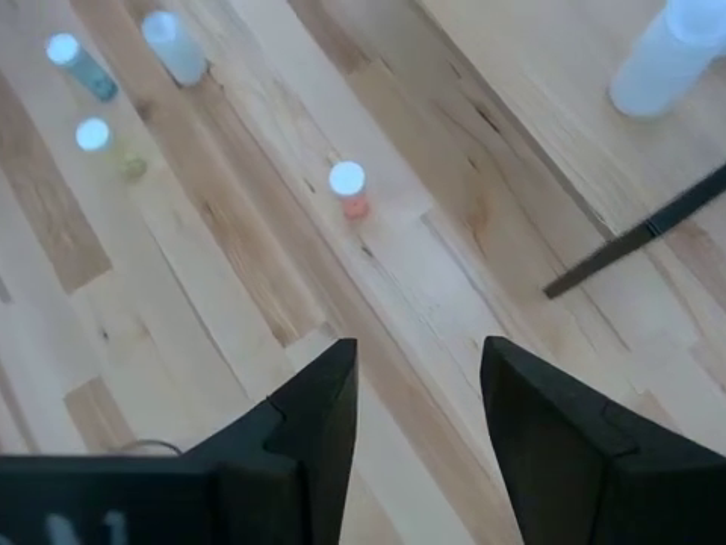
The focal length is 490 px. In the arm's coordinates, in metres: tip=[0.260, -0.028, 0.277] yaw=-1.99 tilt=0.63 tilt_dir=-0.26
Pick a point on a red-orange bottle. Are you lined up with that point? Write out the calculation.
Red-orange bottle: at (348, 185)
Spot straight below the gripper: (430, 392)
Error right in the picture: about -0.054 m
Error up in the picture: about 0.146 m
Picture right, in the arm's axes = (cos(yaw), sin(yaw)) = (cos(-1.99), sin(-1.99)) = (-0.407, -0.913)
Picture up, in the arm's axes = (-sin(yaw), cos(yaw)) = (0.913, -0.407)
Move = error right * picture right + error up * picture up = -0.054 * (-0.407, -0.913) + 0.146 * (0.913, -0.407) = (0.155, -0.010) m
Target = tip + move = (0.260, -0.028) + (0.155, -0.010) = (0.415, -0.038) m
Distance to move = sqrt(0.155^2 + (-0.010)^2) = 0.155 m
Lined up (within 0.02 m)? 0.155 >= 0.02, so no
